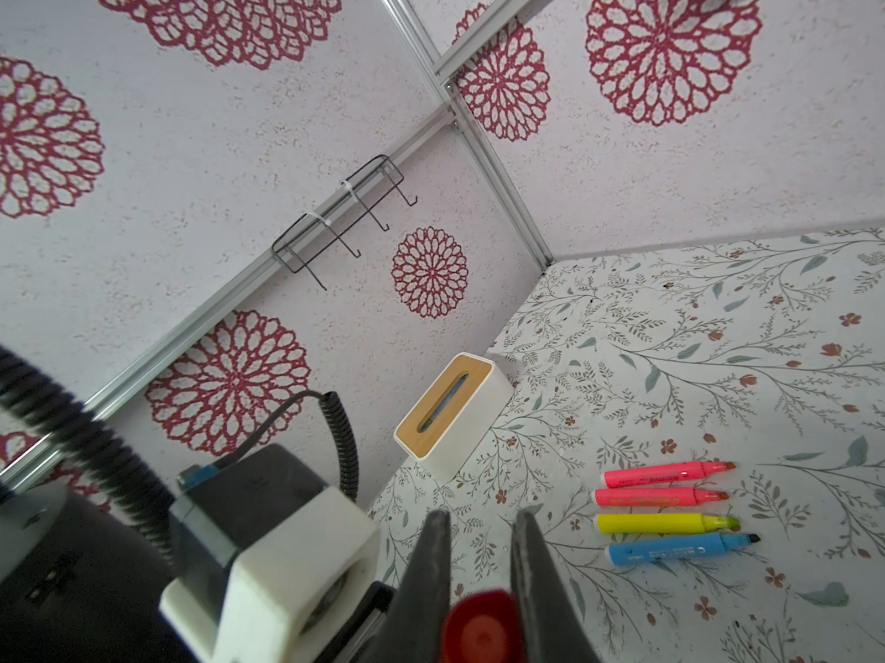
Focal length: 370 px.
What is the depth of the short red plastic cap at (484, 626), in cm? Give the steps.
Physical span ≈ 1.3 cm
Endpoints: (443, 626), (520, 626)
Span in the image = 520 − 443 = 77 px
Depth = focal length × physical span ÷ span in the image = 370 × 1.3 ÷ 77 = 6.2 cm
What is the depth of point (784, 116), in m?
0.445
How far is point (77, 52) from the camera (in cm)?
45.2
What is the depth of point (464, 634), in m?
0.060
